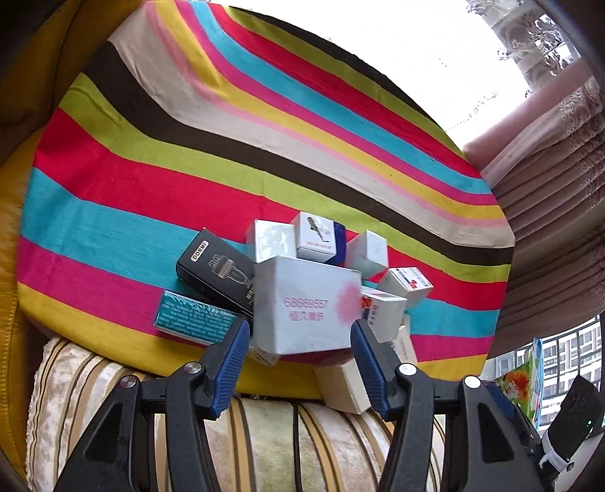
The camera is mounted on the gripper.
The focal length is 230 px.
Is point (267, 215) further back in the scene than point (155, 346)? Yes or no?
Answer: yes
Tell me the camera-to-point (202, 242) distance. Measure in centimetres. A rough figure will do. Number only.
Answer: 17
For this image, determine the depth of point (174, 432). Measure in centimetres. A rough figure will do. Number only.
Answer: 5
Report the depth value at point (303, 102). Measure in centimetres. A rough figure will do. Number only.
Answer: 38
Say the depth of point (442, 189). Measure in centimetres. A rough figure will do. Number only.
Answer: 49
